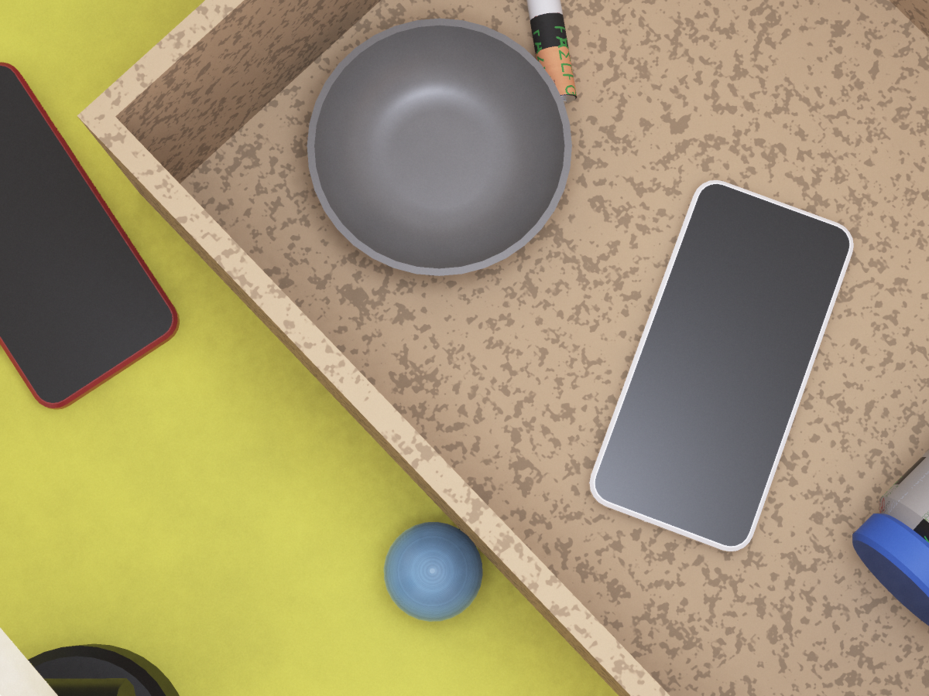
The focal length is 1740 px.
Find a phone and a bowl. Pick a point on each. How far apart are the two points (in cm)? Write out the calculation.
Phone: at (721, 366), depth ≈ 71.7 cm
Bowl: at (439, 147), depth ≈ 73.5 cm
Difference across the image ≈ 14.9 cm
Depth difference = 73.5 - 71.7 = 1.8 cm
Total distance = √(difference across the image² + depth difference²) = √(14.9² + 1.8²) = 15.0 cm
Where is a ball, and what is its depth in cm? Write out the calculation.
Pixel: (433, 571)
Opposite edges: (433, 522), (433, 621)
Apparent size = 621 - 522 = 99 px
True size ≈ 3.9 cm
Depth = focal length · true size / apparent size = 1740 · 3.9 / 99 = 68.5 cm
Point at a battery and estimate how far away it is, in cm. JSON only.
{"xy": [552, 45], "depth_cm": 73.0}
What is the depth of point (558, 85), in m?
0.728
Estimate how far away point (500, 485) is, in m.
0.718
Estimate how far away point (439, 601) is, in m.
0.679
